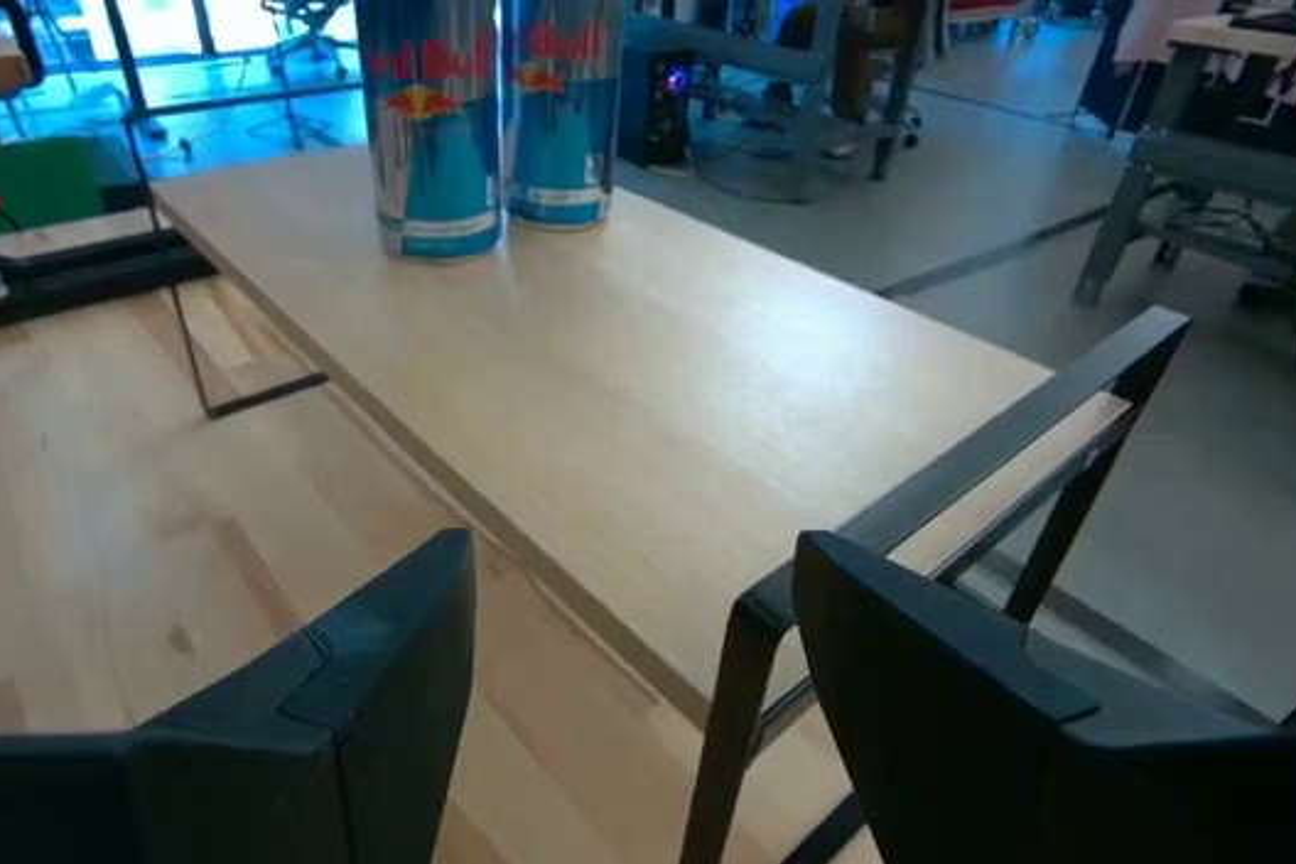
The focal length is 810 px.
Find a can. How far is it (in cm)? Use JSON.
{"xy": [428, 38], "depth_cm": 28.8}
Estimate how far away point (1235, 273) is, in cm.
279.5
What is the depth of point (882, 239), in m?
2.939
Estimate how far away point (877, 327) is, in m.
0.296
